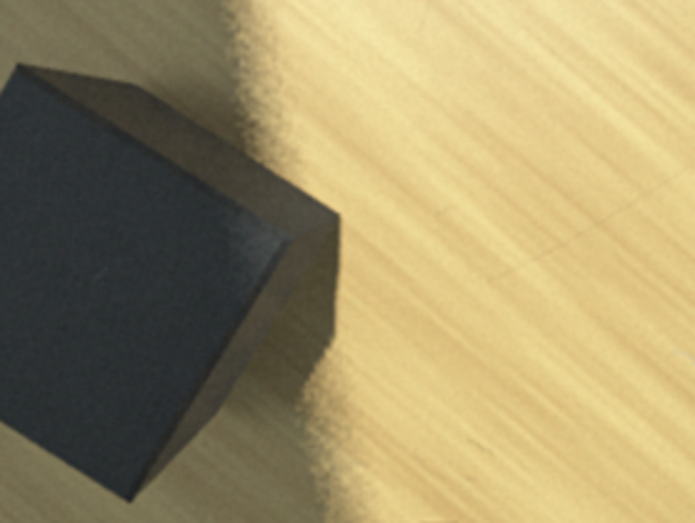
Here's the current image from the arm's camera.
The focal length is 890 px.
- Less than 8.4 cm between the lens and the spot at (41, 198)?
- No.
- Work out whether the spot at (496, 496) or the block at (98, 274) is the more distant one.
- Out of the spot at (496, 496) and the block at (98, 274), the one further from the camera is the spot at (496, 496).
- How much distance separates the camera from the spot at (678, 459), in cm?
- Measured from the camera, the spot at (678, 459) is 15.8 cm away.
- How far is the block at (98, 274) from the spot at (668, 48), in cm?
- A string stretched from the block at (98, 274) to the spot at (668, 48) would measure 10.0 cm.
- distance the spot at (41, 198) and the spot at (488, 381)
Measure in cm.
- The real-world distance between the spot at (41, 198) and the spot at (488, 381) is approximately 8.2 cm.
